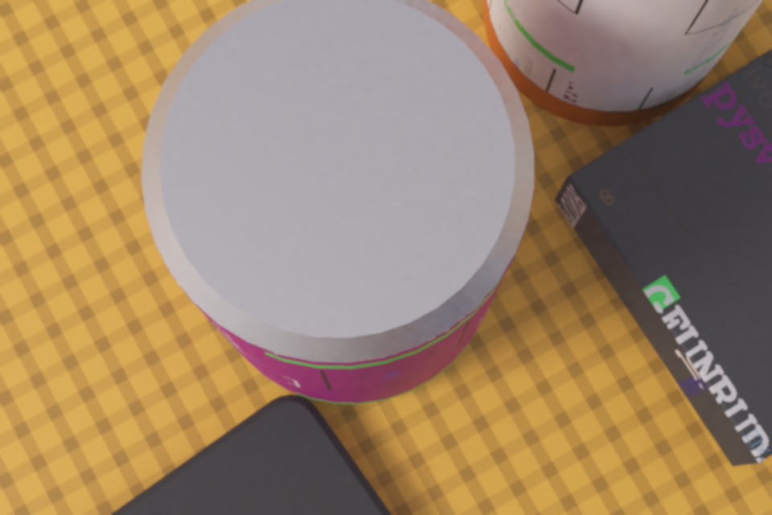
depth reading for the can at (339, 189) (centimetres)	25.9
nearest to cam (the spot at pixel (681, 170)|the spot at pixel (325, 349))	spot at pixel (325, 349)
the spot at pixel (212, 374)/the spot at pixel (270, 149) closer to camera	spot at pixel (270, 149)
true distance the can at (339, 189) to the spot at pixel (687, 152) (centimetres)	12.0
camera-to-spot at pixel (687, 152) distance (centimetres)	34.5
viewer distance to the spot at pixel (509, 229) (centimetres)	25.9
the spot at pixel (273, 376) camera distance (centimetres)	33.0
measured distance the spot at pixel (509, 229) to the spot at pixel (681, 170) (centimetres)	10.0
